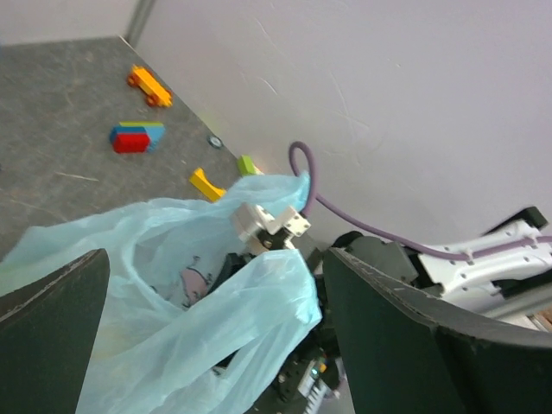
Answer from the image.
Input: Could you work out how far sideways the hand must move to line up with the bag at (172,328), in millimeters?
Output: Left by 31 mm.
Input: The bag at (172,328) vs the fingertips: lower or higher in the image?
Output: Lower.
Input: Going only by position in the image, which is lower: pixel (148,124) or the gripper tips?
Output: The gripper tips.
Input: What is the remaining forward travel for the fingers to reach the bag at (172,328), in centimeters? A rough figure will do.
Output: 2 cm.
